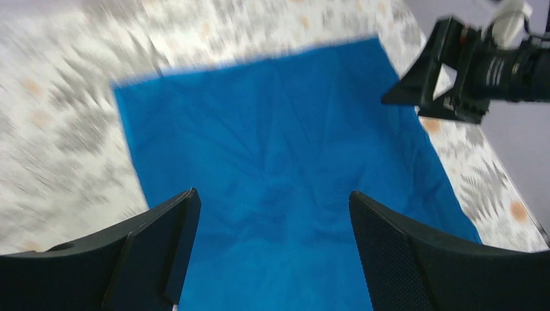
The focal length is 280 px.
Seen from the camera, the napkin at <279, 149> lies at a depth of 0.414 meters.
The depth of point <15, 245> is 0.295 meters.
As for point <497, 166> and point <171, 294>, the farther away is point <497, 166>.
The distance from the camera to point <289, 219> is 0.390 meters.
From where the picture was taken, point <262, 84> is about 0.436 meters away.
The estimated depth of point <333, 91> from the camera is 0.473 meters.
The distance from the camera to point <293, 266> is 0.374 meters.
